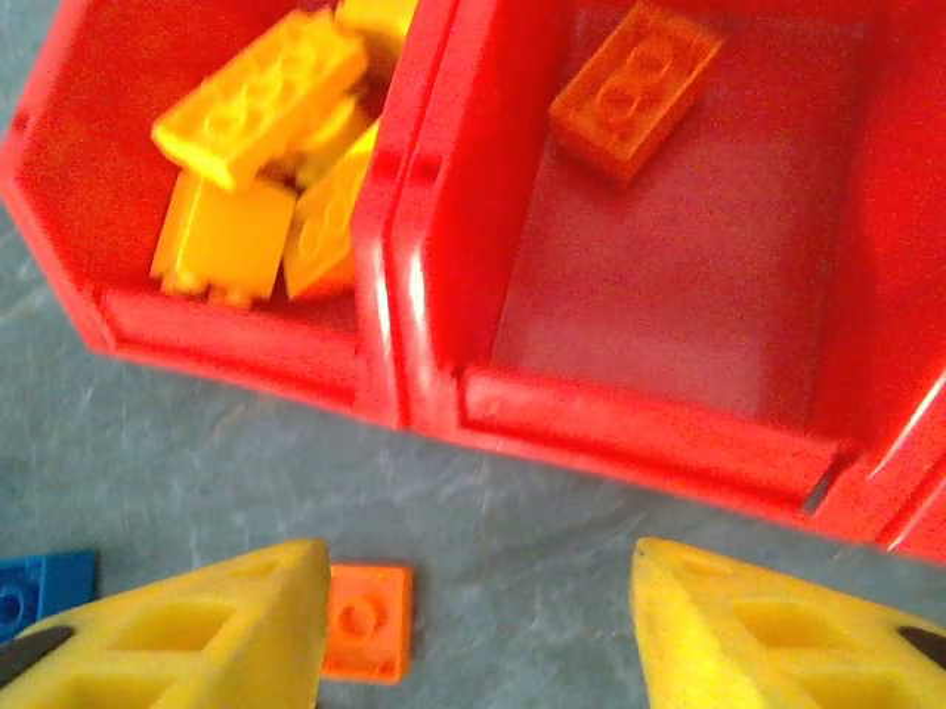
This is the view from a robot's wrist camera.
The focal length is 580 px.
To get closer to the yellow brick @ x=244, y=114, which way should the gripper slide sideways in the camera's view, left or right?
left
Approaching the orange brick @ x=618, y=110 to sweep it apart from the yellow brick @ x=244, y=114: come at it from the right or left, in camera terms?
left
